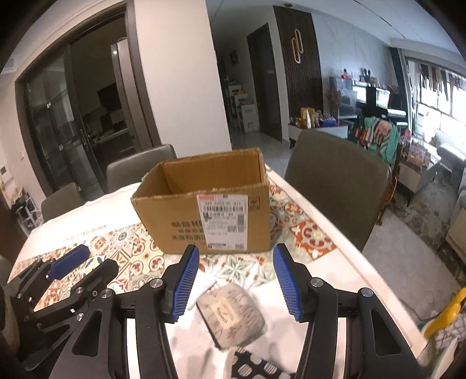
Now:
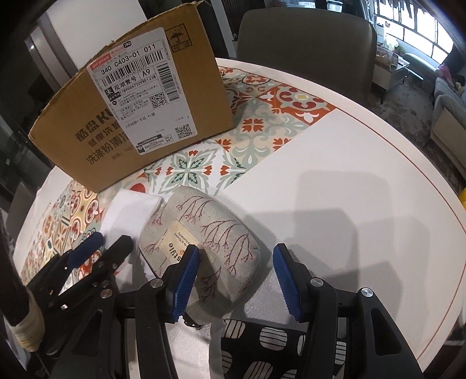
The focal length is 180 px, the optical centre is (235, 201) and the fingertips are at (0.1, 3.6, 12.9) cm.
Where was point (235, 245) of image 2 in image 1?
[252, 317]
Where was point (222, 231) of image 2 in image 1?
[248, 310]
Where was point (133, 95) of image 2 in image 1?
[218, 221]
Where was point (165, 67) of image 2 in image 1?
[242, 215]
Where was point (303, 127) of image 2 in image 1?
[308, 261]
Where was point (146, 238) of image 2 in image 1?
[203, 299]
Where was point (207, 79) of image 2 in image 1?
[262, 227]
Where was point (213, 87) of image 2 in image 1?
[264, 232]
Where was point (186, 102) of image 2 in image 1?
[247, 235]
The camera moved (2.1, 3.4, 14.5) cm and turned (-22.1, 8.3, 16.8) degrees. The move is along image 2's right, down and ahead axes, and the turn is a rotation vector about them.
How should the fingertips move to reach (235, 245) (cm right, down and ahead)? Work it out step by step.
In image 1: (252, 317)
Lens distortion: too large to triangulate
Estimated depth ≈ 10.5 cm
Right of the camera = (x - centre x) * depth / focal length = (235 - 235) * 10.5 / 180 = 0.0 cm
Down from the camera = (y - centre y) * depth / focal length = (245 - 201) * 10.5 / 180 = 2.6 cm
Offset = (right, down, depth) - fingertips = (0.0, 2.6, 10.5) - (0.1, 3.6, 12.9) = (-0.1, -1.0, -2.4) cm
Would closing now pinch that exact spot? maybe
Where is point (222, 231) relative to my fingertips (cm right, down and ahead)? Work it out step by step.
In image 1: (248, 310)
Lens distortion: too large to triangulate
Estimated depth ≈ 11.1 cm
Right of the camera = (x - centre x) * depth / focal length = (222 - 235) * 11.1 / 180 = -0.8 cm
Down from the camera = (y - centre y) * depth / focal length = (231 - 201) * 11.1 / 180 = 1.9 cm
Offset = (right, down, depth) - fingertips = (-0.8, 1.9, 11.1) - (0.1, 3.6, 12.9) = (-0.9, -1.7, -1.8) cm
Would closing now pinch that exact spot? no
